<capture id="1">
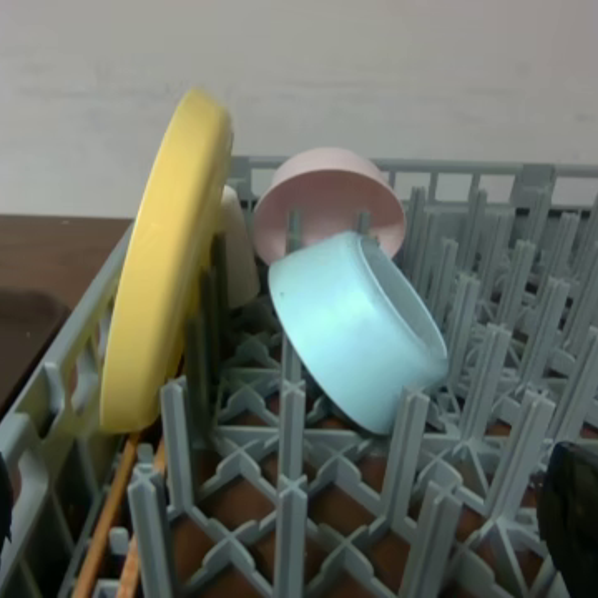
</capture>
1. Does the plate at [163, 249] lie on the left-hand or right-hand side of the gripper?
The plate at [163, 249]? left.
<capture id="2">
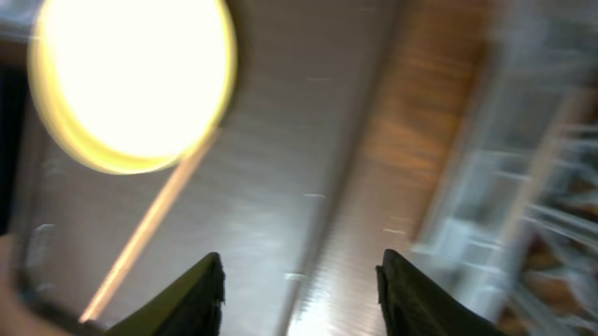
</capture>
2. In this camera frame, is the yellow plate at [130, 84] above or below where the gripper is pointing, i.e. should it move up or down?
In the picture, up.
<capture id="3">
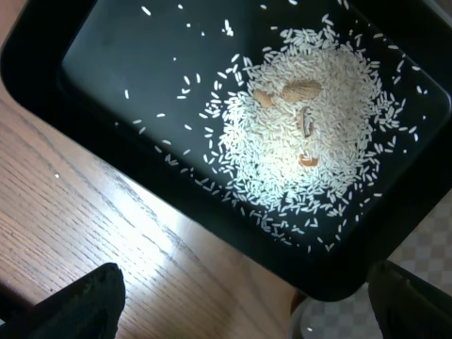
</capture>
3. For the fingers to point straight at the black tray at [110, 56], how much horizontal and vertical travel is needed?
Jog 3.6 inches left and 2.0 inches up.
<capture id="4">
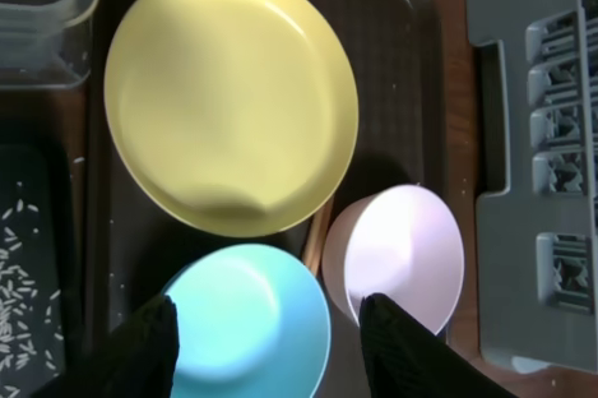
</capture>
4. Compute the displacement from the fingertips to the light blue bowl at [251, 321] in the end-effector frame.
Approximately 0.4 inches left, 6.1 inches down and 5.8 inches forward.
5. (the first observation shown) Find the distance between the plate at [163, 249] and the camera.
8.2 inches.
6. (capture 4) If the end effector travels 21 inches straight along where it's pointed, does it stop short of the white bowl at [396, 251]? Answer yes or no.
No
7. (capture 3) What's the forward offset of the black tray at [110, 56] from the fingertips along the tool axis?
6.0 inches in the pointing direction.
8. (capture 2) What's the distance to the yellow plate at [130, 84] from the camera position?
Depth: 10.8 inches.
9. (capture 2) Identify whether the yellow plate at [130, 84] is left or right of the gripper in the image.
Left, judging by the image.
